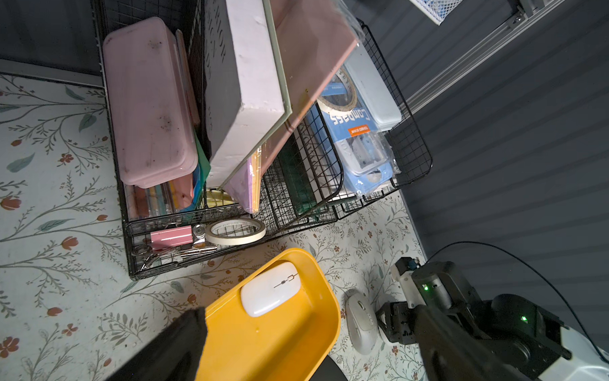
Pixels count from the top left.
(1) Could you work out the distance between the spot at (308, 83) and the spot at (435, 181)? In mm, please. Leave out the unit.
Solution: 643
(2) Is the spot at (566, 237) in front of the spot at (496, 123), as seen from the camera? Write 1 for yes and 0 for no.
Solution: 1
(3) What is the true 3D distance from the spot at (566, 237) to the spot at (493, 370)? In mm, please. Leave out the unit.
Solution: 679
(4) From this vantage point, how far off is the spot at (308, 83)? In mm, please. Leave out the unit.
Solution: 217
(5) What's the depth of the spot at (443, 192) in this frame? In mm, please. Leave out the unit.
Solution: 691
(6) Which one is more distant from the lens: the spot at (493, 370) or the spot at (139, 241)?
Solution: spot at (139, 241)
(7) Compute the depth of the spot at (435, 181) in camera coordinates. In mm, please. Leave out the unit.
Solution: 707
